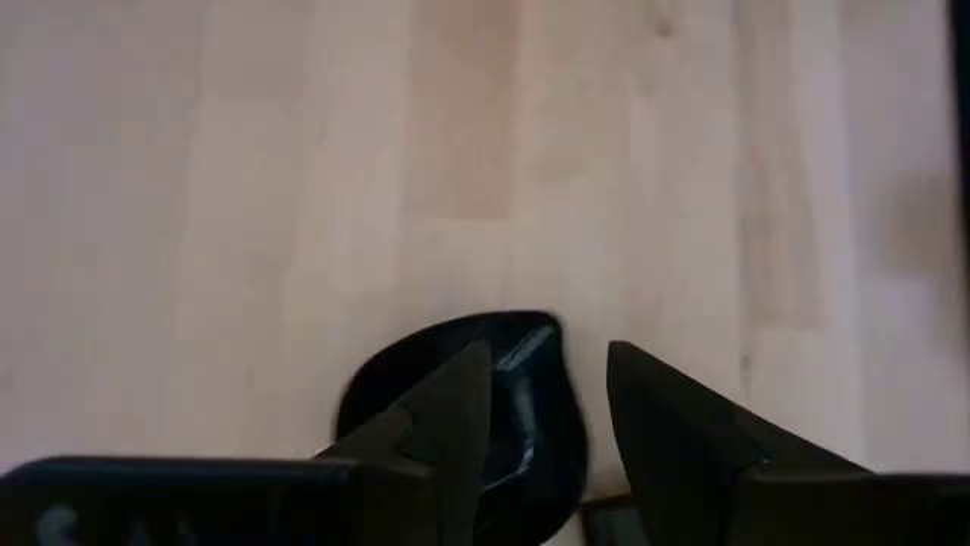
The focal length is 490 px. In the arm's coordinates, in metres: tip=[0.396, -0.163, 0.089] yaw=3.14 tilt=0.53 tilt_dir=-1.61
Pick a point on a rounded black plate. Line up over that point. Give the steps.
Rounded black plate: at (516, 417)
Spot straight below the gripper: (515, 365)
Error right in the picture ≈ 0.000 m
Error up in the picture ≈ -0.018 m
Picture right, in the arm's axes = (cos(yaw), sin(yaw)) = (cos(3.14), sin(3.14)) = (-1.000, 0.002)
Picture up, in the arm's axes = (-sin(yaw), cos(yaw)) = (-0.002, -1.000)
Move = error right * picture right + error up * picture up = 0.000 * (-1.000, 0.002) + (-0.018) * (-0.002, -1.000) = (0.000, 0.018) m
Target = tip + move = (0.396, -0.163) + (0.000, 0.018) = (0.396, -0.145) m
Distance to move = sqrt(0.000^2 + 0.018^2) = 0.018 m
Lined up to begin with (within 0.02 m)? 0.018 < 0.02, so yes
